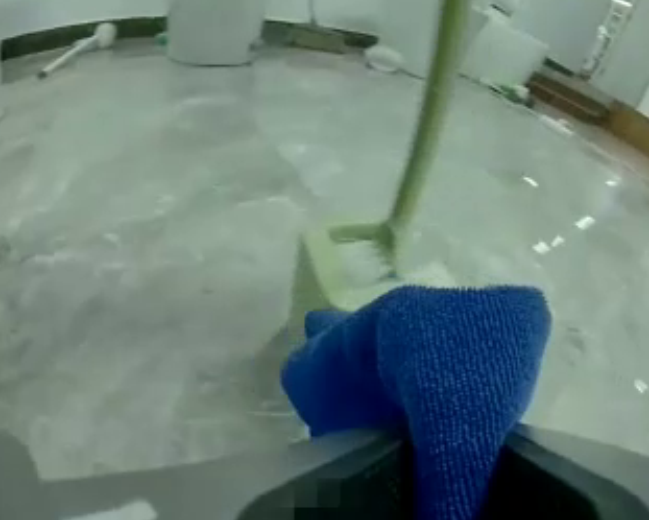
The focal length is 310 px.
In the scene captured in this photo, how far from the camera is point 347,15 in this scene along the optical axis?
1.684m

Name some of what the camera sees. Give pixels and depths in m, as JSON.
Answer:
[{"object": "bunched blue cloth", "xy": [437, 370], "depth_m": 0.081}]

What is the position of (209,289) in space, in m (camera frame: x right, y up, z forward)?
(-0.108, -0.026, 0.311)

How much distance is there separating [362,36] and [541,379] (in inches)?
85.66

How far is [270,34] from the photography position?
1.501 meters

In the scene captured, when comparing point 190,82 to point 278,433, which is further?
point 190,82

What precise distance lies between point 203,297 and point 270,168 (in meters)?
0.254

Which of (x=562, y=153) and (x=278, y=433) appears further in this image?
(x=562, y=153)

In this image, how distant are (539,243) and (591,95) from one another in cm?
284.8

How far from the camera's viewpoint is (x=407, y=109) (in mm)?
859

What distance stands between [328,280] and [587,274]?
0.425m

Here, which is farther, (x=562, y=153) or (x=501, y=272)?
(x=562, y=153)

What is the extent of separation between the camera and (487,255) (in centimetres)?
37.7

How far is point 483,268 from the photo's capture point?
1.165ft

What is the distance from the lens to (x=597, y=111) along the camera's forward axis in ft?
5.875

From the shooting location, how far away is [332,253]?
19.5 cm

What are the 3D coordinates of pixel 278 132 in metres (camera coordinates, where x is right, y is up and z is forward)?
(-0.094, 0.234, 0.598)

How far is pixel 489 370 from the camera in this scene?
7.6 cm
